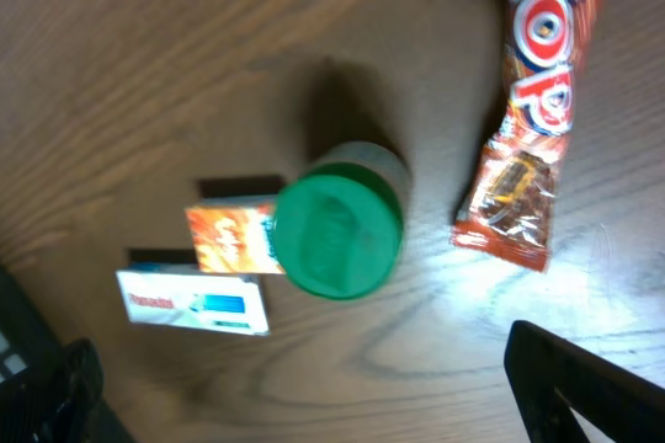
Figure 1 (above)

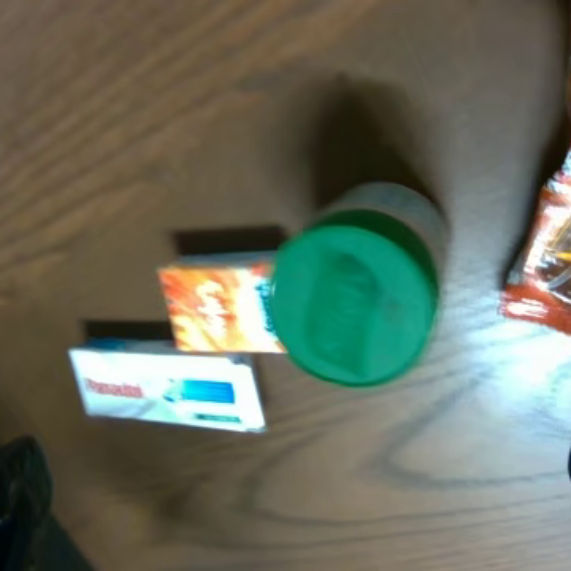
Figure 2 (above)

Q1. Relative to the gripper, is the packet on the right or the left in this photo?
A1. Right

